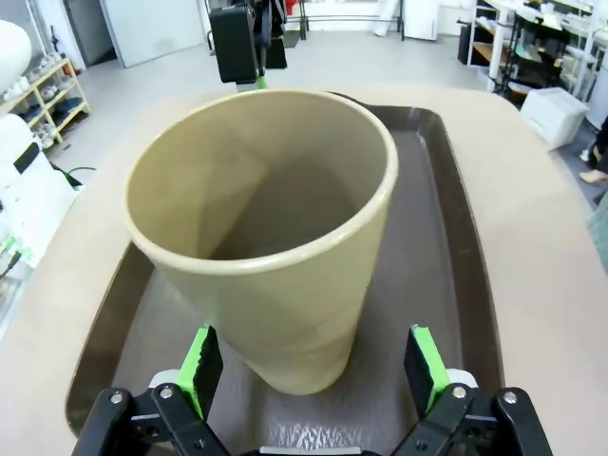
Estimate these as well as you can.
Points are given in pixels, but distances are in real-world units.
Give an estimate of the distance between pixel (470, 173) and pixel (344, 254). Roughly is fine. 300 mm
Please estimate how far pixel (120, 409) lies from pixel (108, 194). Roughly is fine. 350 mm
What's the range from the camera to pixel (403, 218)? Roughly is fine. 290 mm
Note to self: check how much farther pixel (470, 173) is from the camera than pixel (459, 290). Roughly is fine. 89 mm
